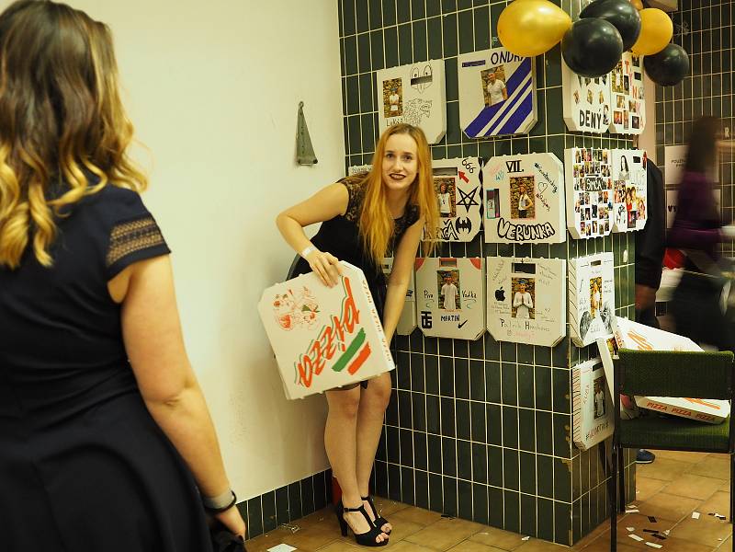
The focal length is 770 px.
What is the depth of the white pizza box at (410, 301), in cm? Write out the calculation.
Endpoints: (392, 258), (409, 335)
Actual size ≈ 34.1 cm
Size in pixels = √((409 - 392)² + (335 - 258)²) = 79 px
Distance = focal length · actual size / size in pixels = 770 · 34.1 / 79 = 332.4 cm
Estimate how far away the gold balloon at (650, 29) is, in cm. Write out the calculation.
Endpoints: (650, 7), (650, 55)
Actual size ≈ 18.7 cm
Size in pixels = 55 - 7 = 48 px
Distance = focal length · actual size / size in pixels = 770 · 18.7 / 48 = 300.0 cm
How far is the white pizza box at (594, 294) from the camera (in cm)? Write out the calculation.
Endpoints: (591, 254), (591, 344)
Actual size ≈ 34.2 cm
Size in pixels = 344 - 254 = 90 px
Distance = focal length · actual size / size in pixels = 770 · 34.2 / 90 = 292.6 cm
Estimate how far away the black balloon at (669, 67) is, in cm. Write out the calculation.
Endpoints: (647, 75), (688, 55)
Actual size ≈ 18.9 cm
Size in pixels = √((688 - 647)² + (75 - 55)²) = 46 px
Distance = focal length · actual size / size in pixels = 770 · 18.9 / 46 = 316.4 cm
